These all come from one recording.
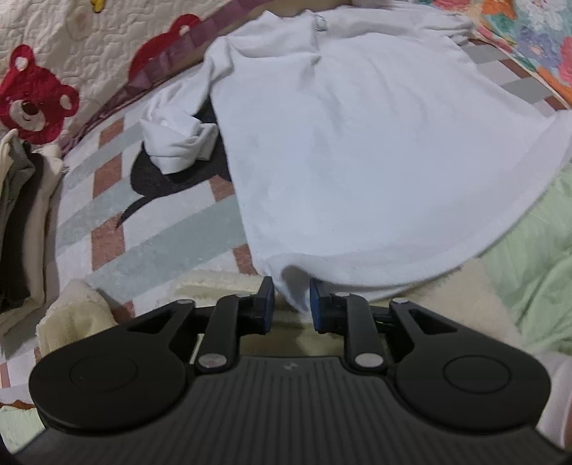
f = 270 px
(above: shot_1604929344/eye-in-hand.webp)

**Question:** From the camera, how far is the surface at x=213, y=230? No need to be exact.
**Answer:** 281 mm

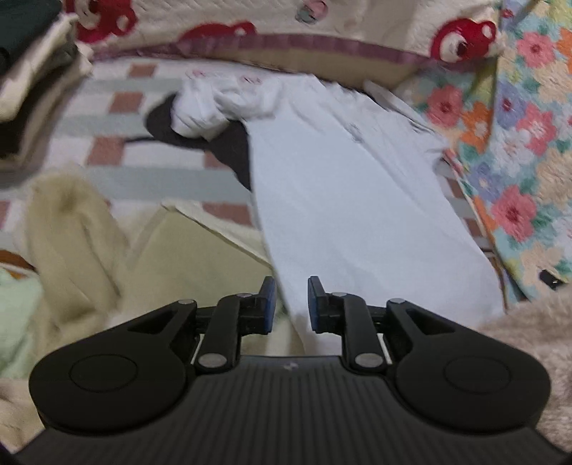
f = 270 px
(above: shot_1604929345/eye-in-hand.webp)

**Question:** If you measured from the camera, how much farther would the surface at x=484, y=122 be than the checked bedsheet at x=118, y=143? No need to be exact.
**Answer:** 299 mm

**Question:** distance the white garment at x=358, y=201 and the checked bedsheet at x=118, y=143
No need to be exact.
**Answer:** 431 mm

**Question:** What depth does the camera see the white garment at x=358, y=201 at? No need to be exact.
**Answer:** 467 mm

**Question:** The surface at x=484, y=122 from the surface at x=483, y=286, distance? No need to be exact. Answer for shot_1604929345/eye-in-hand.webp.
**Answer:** 585 mm

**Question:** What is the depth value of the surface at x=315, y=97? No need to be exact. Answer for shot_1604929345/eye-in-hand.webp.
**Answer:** 562 mm

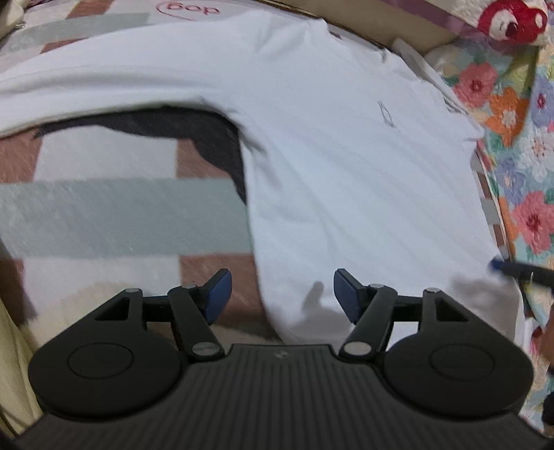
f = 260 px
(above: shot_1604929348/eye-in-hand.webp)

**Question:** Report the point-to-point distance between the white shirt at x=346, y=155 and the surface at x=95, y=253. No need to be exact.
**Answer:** 257 mm

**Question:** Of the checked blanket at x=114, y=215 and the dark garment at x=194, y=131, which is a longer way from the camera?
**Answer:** The dark garment

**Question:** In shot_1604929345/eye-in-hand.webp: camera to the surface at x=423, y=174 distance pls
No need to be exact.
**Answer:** 605 mm

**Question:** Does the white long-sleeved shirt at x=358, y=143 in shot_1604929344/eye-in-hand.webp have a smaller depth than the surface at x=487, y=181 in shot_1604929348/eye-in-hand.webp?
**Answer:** Yes

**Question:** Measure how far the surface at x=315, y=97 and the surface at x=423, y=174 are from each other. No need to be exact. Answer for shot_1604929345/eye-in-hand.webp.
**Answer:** 328 mm

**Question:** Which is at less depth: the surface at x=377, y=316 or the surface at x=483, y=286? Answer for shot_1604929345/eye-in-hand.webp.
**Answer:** The surface at x=377, y=316

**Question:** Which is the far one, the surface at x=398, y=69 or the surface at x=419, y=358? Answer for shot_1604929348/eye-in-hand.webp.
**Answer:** The surface at x=398, y=69

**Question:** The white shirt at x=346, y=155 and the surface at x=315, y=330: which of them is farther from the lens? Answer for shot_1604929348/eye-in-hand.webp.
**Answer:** The white shirt at x=346, y=155

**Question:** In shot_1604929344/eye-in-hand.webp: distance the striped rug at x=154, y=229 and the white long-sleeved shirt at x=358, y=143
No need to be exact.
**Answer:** 264 mm

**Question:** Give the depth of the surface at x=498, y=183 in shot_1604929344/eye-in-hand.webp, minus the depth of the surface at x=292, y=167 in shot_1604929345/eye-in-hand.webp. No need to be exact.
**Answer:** -219 mm

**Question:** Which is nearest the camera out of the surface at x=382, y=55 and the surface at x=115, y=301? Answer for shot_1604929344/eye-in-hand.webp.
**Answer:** The surface at x=115, y=301

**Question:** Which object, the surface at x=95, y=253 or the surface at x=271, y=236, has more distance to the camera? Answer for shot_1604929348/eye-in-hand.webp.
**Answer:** The surface at x=271, y=236

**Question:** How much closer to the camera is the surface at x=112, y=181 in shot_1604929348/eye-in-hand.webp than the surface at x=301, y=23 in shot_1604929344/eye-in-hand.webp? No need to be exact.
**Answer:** 206 mm

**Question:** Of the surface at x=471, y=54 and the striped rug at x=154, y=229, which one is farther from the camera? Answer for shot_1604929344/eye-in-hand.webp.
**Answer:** The surface at x=471, y=54

